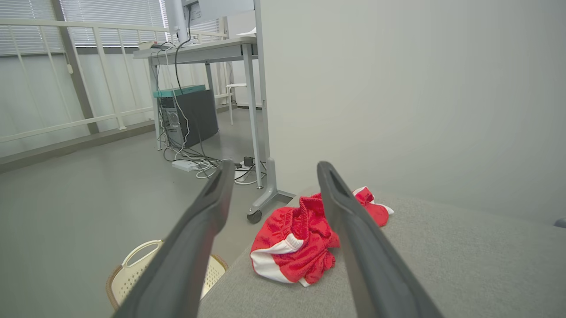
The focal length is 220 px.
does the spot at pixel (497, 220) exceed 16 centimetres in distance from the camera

yep

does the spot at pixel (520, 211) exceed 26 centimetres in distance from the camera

yep

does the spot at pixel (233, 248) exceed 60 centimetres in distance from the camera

yep

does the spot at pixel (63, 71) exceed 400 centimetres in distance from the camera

nope

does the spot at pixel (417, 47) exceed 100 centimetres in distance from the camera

nope

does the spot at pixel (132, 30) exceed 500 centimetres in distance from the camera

nope

